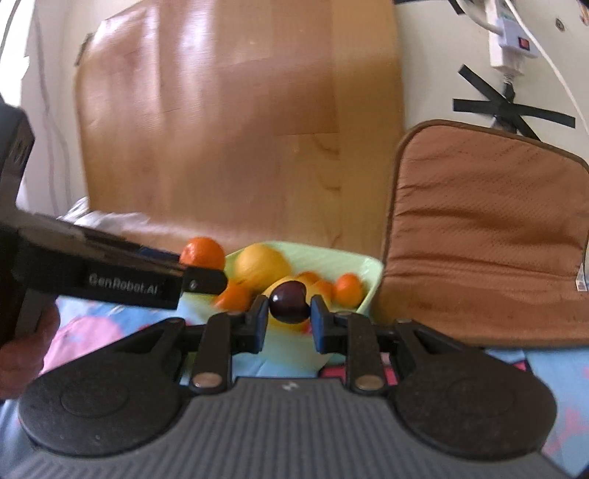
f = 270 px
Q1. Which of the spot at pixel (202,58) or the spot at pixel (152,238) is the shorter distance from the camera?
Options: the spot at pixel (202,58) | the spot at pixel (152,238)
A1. the spot at pixel (202,58)

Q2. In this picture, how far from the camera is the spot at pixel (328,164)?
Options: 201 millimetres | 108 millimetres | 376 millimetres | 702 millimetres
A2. 376 millimetres

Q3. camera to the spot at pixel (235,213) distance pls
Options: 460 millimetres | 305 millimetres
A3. 460 millimetres

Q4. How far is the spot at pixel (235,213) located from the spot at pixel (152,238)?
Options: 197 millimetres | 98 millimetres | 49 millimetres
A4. 197 millimetres

